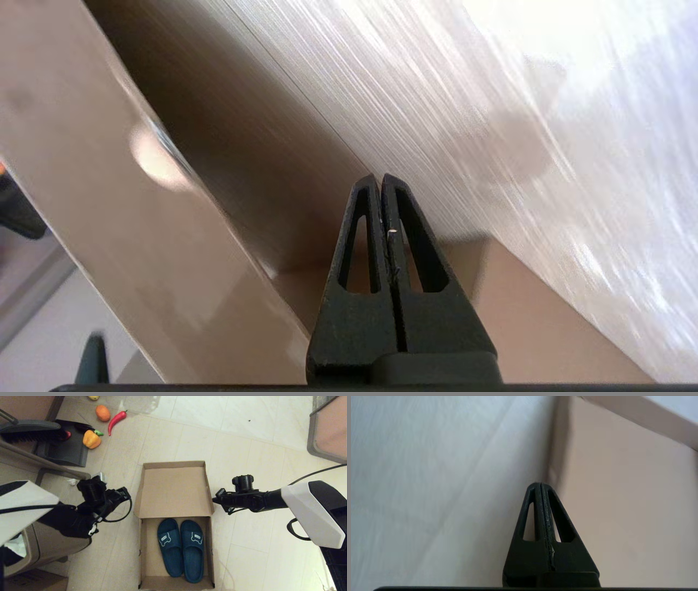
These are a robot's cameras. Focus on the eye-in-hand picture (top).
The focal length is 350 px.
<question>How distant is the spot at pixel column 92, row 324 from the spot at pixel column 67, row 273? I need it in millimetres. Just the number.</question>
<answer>137</answer>
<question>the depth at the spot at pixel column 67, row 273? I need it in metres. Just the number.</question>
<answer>0.841</answer>
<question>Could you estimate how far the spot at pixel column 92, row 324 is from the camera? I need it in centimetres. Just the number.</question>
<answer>83.2</answer>
